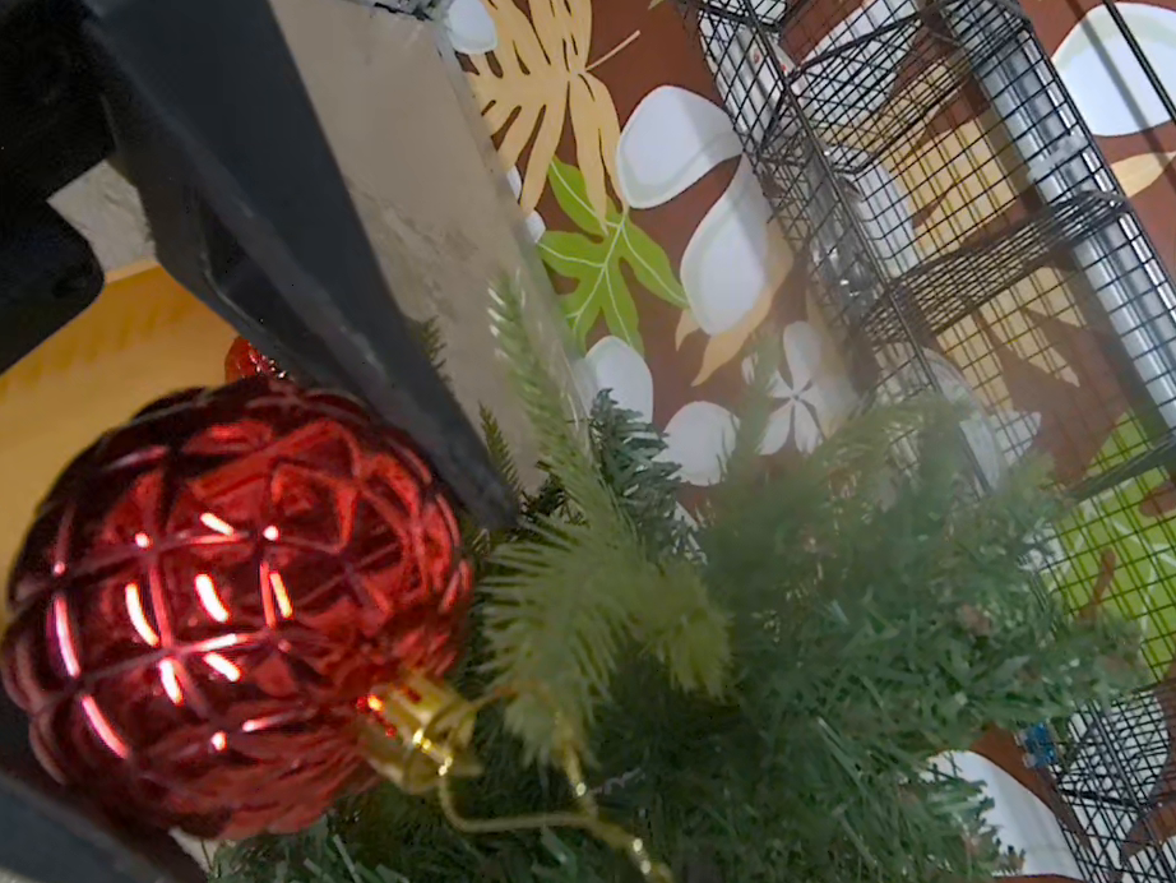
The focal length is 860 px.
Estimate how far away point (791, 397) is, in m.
0.631
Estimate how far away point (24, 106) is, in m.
0.101
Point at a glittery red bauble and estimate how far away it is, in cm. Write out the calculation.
Pixel: (241, 567)
Edge pixels: (59, 479), (357, 704)
Apparent size = √((357 − 59)² + (704 − 479)²) = 373 px
True size ≈ 4.2 cm
Depth = focal length × true size ÷ apparent size = 860 × 4.2 ÷ 373 = 9.7 cm
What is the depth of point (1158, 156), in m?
0.462
